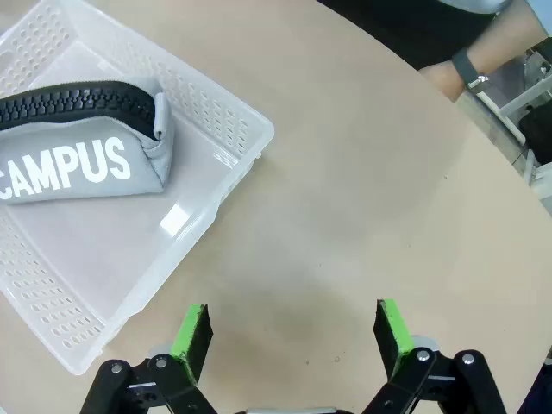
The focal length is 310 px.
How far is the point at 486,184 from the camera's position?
0.978 ft

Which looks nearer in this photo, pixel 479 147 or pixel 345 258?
pixel 345 258

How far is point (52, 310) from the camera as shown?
183 millimetres

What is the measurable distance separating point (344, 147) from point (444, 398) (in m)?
0.23

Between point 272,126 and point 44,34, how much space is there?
281 mm

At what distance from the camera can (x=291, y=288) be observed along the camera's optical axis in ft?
0.83

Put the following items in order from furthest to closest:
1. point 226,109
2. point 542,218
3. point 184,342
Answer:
1. point 542,218
2. point 226,109
3. point 184,342

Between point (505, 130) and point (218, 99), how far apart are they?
1656 mm

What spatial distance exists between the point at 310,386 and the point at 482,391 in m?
0.20

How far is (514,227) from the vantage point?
0.967 feet

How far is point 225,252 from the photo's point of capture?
25.2 cm

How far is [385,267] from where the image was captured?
26.6 centimetres

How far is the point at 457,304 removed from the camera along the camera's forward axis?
0.882ft

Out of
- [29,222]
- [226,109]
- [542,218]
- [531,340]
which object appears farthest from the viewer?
[542,218]

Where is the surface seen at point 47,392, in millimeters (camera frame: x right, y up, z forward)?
(-224, -174, 206)

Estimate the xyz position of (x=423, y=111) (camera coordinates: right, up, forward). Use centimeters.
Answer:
(16.1, 11.1, 30.3)

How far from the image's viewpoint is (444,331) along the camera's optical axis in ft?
0.86

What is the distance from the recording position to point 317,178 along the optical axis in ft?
0.89

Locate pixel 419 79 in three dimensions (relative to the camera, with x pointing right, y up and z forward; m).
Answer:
(0.166, 0.155, 0.312)

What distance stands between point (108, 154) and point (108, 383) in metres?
0.17

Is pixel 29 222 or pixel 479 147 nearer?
pixel 29 222

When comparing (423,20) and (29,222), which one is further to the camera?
(423,20)

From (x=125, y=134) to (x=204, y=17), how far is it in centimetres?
19.1
